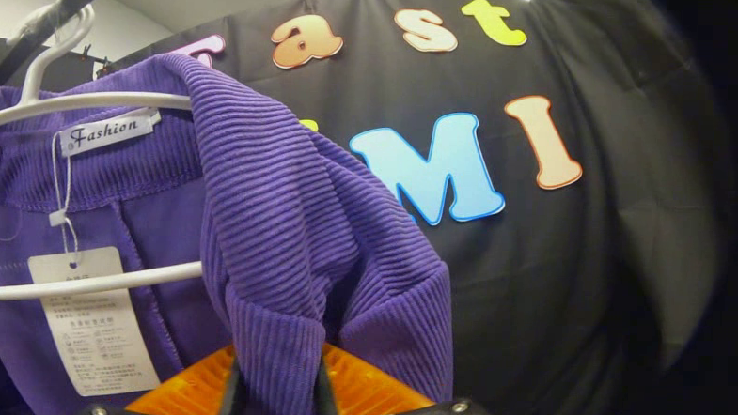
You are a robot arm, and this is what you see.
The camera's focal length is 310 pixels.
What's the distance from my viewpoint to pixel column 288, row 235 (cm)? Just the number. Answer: 10.6
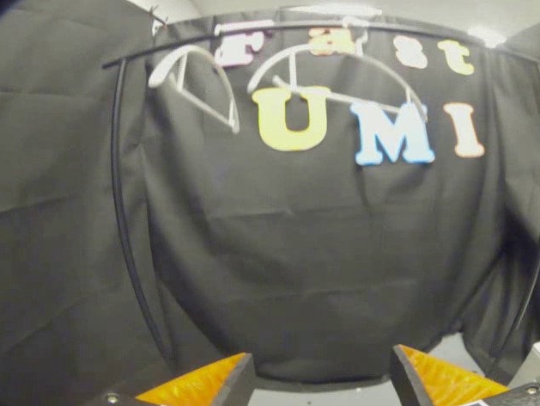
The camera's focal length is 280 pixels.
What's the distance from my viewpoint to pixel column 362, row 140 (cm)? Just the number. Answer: 99.6
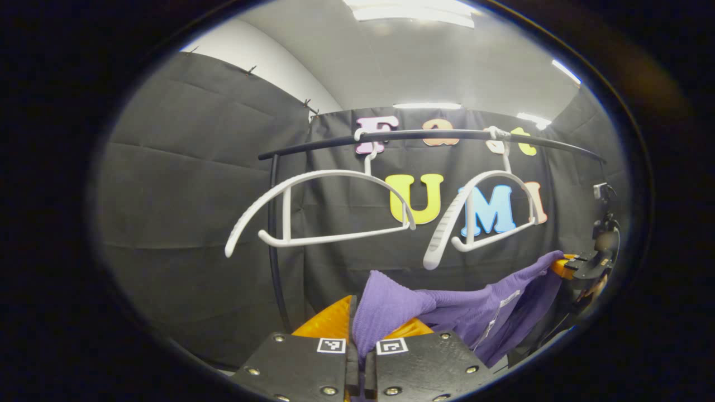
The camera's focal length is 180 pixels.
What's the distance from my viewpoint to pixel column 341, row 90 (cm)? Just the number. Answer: 230.4
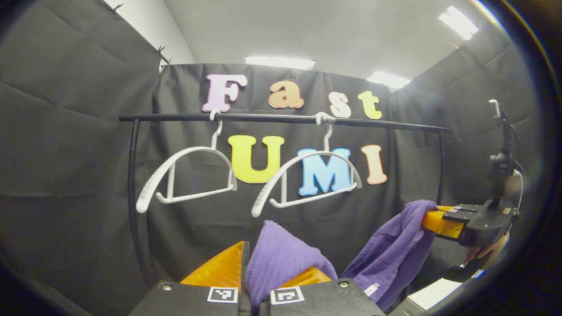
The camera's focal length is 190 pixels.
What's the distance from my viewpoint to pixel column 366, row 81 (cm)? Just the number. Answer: 119.1
